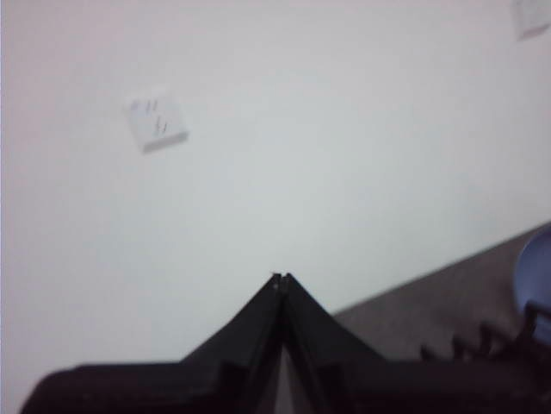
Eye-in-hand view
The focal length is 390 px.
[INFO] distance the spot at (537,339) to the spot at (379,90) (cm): 52.3
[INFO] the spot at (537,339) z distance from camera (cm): 58.9
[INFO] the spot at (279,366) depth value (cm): 11.9
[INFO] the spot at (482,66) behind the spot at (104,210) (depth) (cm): 12.5
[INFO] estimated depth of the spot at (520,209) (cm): 96.7
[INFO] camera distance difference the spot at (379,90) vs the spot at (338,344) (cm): 72.0
